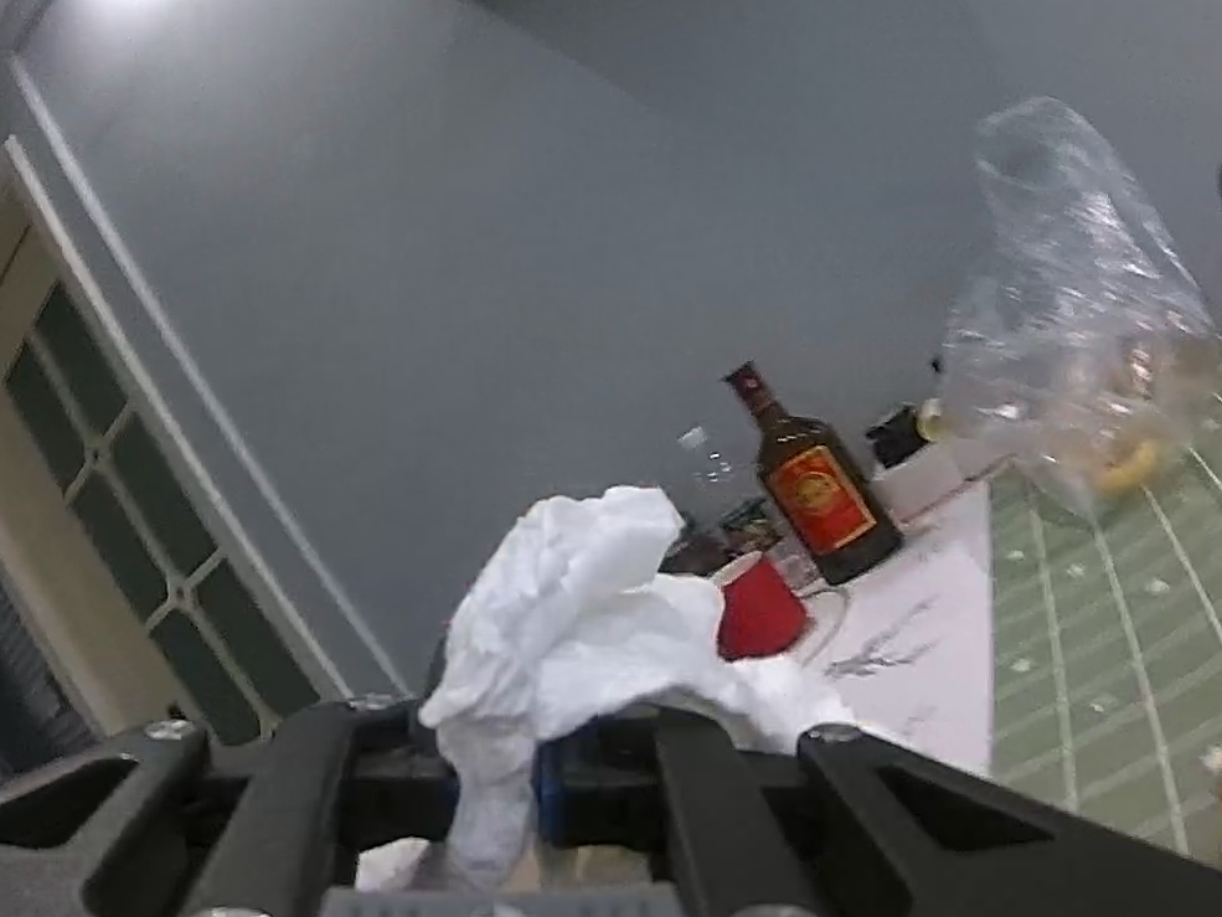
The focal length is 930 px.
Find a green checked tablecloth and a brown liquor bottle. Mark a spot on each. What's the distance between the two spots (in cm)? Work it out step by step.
Green checked tablecloth: at (1202, 602), depth ≈ 38.7 cm
Brown liquor bottle: at (818, 478), depth ≈ 89.2 cm
Difference in the image plane ≈ 7.7 cm
Depth difference = 89.2 - 38.7 = 50.5 cm
Total distance = sqrt(difference in the image plane^2 + depth difference^2) = sqrt(7.7^2 + 50.5^2) = 51.1 cm
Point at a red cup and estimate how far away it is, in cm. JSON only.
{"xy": [762, 614], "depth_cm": 83.9}
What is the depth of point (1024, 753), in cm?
40.6
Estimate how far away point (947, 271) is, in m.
0.946
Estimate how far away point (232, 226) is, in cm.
137.3
